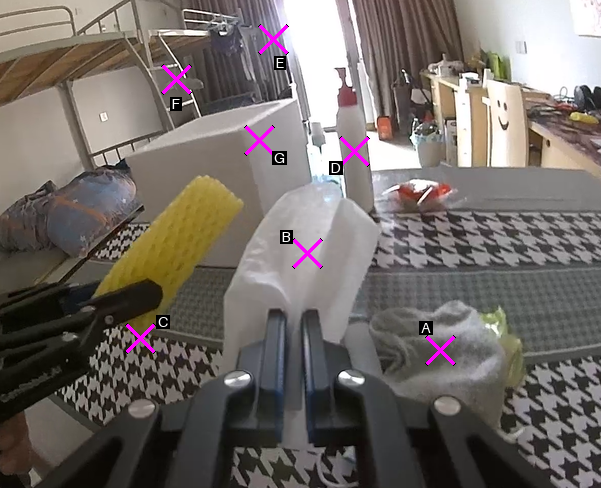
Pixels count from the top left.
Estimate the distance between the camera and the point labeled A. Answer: 0.174 metres
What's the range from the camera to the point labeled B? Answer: 0.132 metres
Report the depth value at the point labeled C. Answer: 0.290 metres
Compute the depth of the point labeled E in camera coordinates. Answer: 3.147 metres
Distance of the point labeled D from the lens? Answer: 0.372 metres
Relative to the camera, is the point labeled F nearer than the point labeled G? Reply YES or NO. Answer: NO
